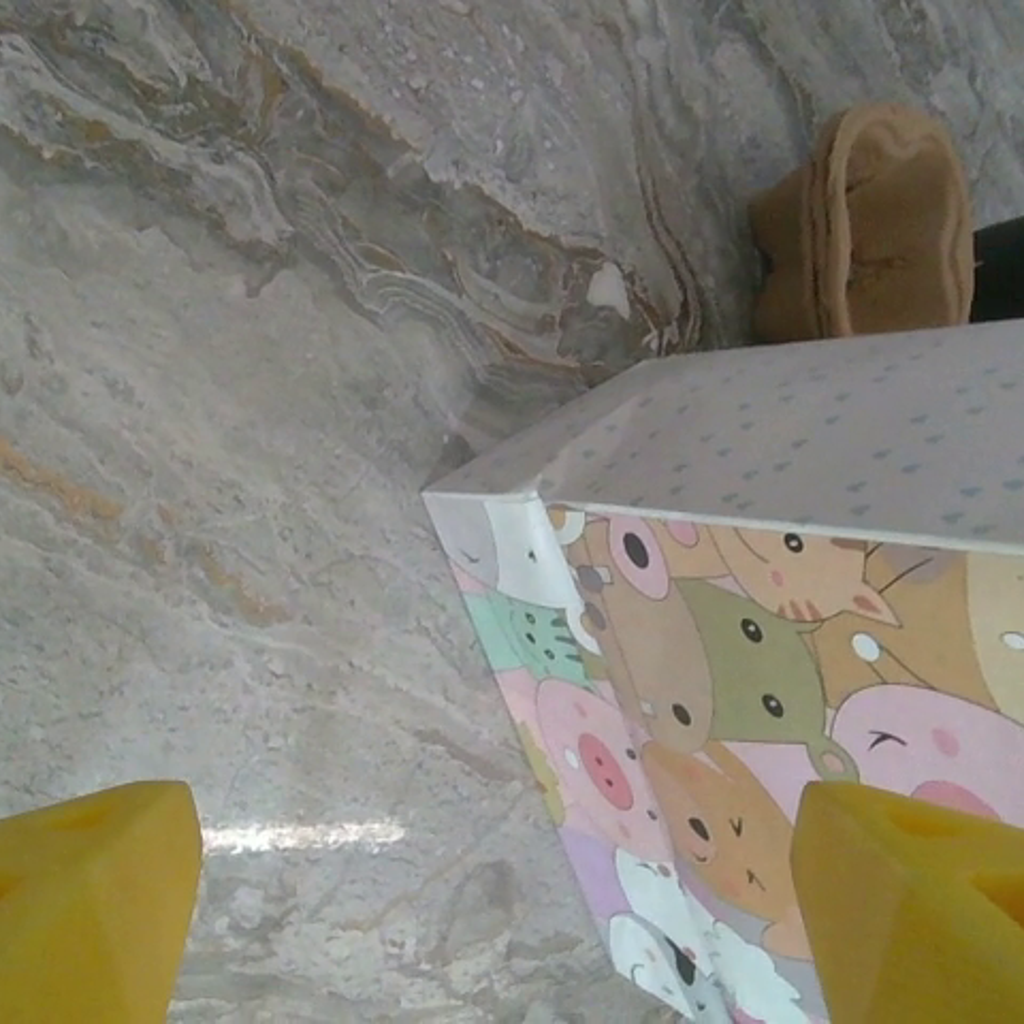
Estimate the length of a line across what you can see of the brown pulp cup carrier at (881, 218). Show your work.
Actual size ≈ 9.5 cm
Edges: (751, 229), (970, 212)
Size in the image = √((970 - 751)² + (229 - 212)²) = 220 px
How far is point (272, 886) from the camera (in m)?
0.237
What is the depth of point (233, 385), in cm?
22.2
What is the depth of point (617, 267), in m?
0.304
